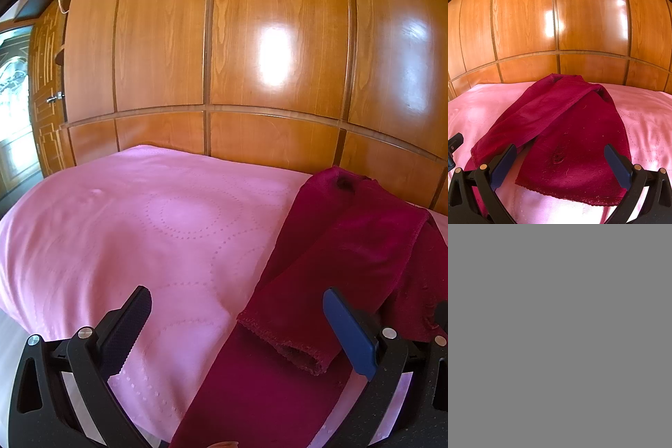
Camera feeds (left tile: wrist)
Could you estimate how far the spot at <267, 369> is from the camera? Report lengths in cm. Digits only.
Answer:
14.1
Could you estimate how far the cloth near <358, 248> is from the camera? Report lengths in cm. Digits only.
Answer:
19.7
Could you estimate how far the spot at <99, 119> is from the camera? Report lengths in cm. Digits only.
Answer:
67.6
